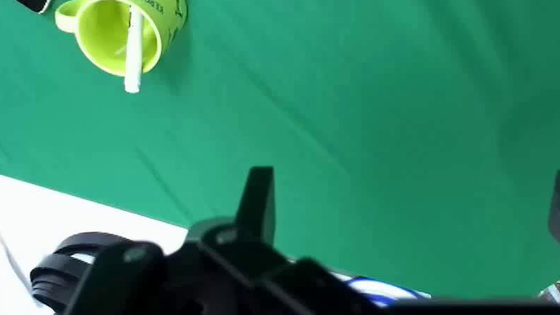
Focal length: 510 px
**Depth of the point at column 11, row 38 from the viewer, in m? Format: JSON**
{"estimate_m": 0.646}

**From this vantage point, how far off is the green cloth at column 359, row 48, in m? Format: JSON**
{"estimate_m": 0.591}

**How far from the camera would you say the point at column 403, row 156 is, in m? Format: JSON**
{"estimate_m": 0.675}

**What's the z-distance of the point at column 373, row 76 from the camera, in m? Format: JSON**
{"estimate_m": 0.610}

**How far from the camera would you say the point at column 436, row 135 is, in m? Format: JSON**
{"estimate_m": 0.649}

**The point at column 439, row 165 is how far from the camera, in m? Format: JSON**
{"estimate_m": 0.677}

